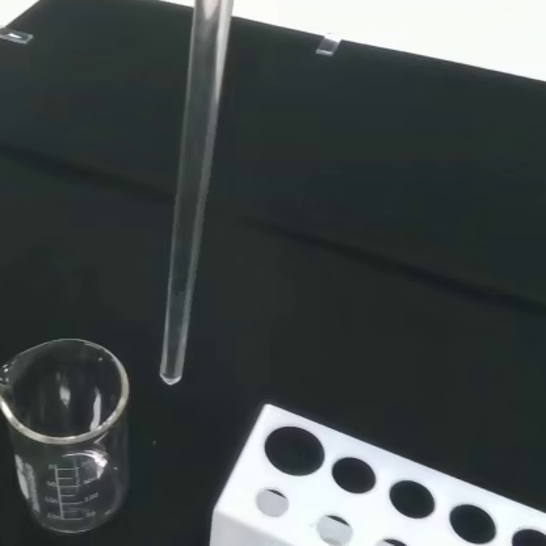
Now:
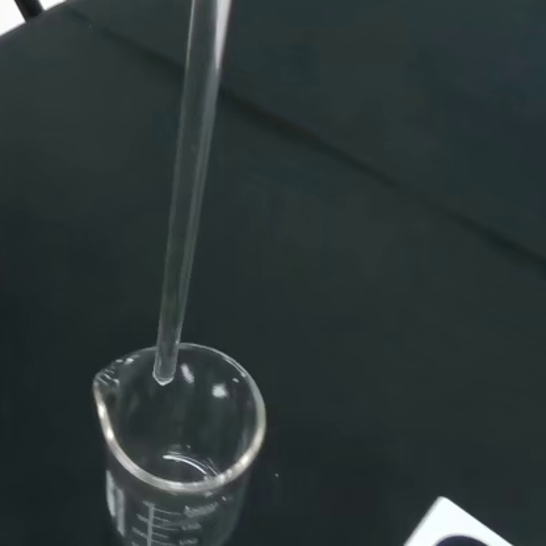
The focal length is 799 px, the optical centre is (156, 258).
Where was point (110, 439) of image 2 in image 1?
[12, 419]
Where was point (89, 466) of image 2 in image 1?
[0, 469]
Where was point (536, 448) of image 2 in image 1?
[344, 375]
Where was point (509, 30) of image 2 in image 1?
[272, 74]
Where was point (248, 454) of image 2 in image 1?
[120, 405]
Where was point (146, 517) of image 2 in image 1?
[53, 481]
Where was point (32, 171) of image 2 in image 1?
out of view
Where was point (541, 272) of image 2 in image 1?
[326, 249]
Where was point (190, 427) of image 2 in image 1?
[76, 412]
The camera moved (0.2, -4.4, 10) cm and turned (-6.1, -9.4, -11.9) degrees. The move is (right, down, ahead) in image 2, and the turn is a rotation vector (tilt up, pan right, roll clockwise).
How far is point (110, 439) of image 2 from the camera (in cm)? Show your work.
In image 1: (12, 419)
Lens distortion: small
Without the rotation = (12, 419) rotated by (6.1, 9.4, 11.9) degrees = (125, 312)
Disparity in y = 312 - 439 = -127 px
Pixels from centre = 312 - 258 = 54 px
Depth = (focal length * move down - pixels from centre * move ahead) / disparity = (799 * (-4.4) - 54 * 10) / (-127) = (-3515.6 - 540) / (-127) = -4055.6 / (-127) = 31.9 cm
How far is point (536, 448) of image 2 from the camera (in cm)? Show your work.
In image 1: (344, 375)
Lens distortion: small
Without the rotation = (344, 375) rotated by (6.1, 9.4, 11.9) degrees = (464, 345)
Disparity in y = 345 - 448 = -103 px
Pixels from centre = 345 - 258 = 87 px
Depth = (focal length * move down - pixels from centre * move ahead) / disparity = (799 * (-4.4) - 87 * 10) / (-103) = (-3515.6 - 870) / (-103) = -4385.6 / (-103) = 42.6 cm
